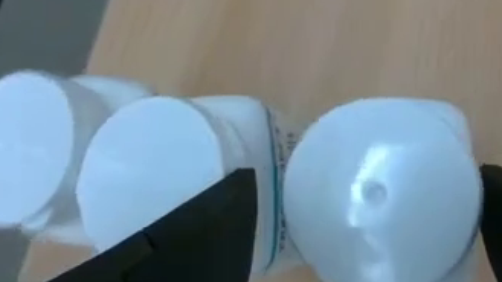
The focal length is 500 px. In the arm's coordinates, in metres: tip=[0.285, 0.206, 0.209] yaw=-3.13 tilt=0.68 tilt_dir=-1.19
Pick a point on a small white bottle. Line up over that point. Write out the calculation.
Small white bottle: pixel (376, 206)
Spot straight below the gripper: (364, 190)
Offset right in the image ≈ 0.006 m
Offset up in the image ≈ -0.005 m
Image right, in the arm's axes = (cos(yaw), sin(yaw)) = (cos(-3.13), sin(-3.13)) = (-1.000, -0.012)
Image up, in the arm's axes = (-sin(yaw), cos(yaw)) = (0.012, -1.000)
Move = offset right * image right + offset up * image up = 0.006 * (-1.000, -0.012) + (-0.005) * (0.012, -1.000) = (-0.006, 0.005) m
Target = tip + move = (0.285, 0.206) + (-0.006, 0.005) = (0.279, 0.211) m
Length of the move = sqrt((-0.006)^2 + 0.005^2) = 0.008 m
Already lined up (within 0.02 m)? 0.008 < 0.02, so yes
